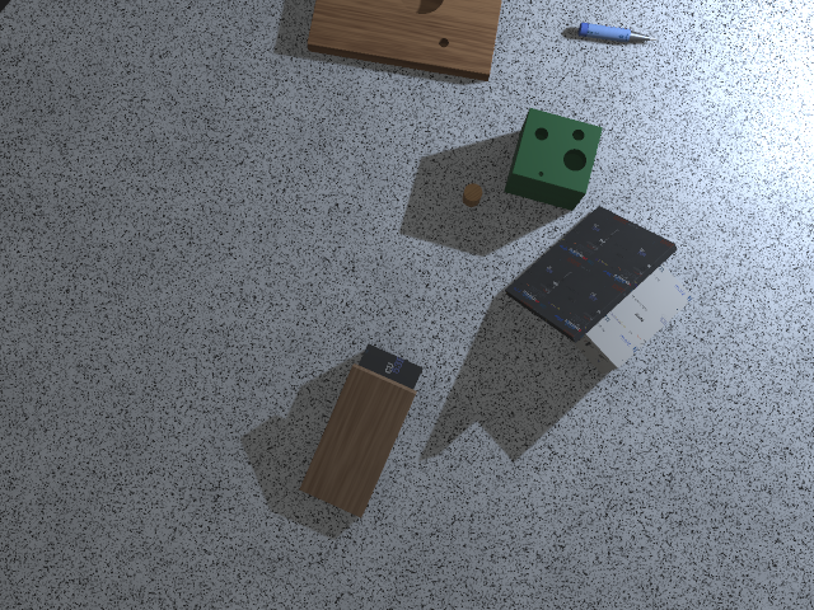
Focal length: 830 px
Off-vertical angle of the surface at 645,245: 48 deg
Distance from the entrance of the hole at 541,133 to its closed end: 2 centimeters
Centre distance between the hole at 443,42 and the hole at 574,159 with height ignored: 20 centimeters
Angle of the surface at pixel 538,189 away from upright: 0 deg
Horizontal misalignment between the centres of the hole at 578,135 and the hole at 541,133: 4 centimeters
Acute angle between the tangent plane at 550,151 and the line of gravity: 90 deg
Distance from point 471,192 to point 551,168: 9 centimeters
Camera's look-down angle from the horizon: 80 deg
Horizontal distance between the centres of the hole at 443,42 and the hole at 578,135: 18 centimeters
